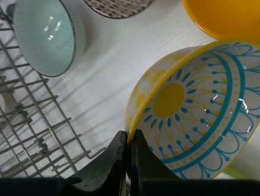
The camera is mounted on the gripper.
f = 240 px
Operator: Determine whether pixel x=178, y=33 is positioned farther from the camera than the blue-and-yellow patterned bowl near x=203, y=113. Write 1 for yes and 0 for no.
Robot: 1
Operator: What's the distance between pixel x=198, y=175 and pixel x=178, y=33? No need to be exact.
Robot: Roughly 16 centimeters.
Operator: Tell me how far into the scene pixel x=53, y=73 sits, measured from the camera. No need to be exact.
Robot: Close to 32 centimeters.
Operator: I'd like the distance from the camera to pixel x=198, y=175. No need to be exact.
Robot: Roughly 19 centimeters.
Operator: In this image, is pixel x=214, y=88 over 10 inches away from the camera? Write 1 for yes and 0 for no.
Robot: 0
